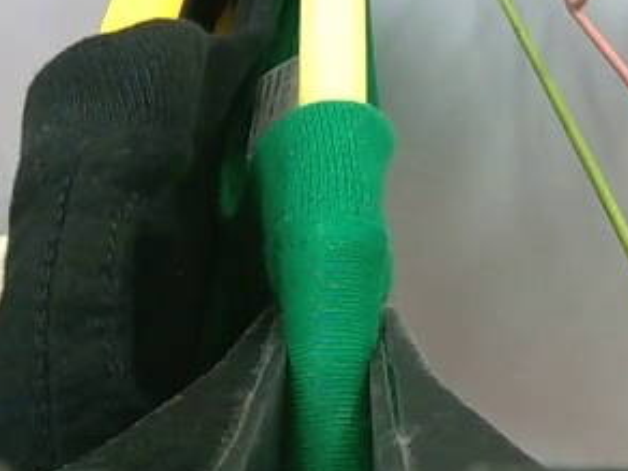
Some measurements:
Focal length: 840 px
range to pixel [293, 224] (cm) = 12.4
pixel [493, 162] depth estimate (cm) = 51.1
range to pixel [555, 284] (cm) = 54.3
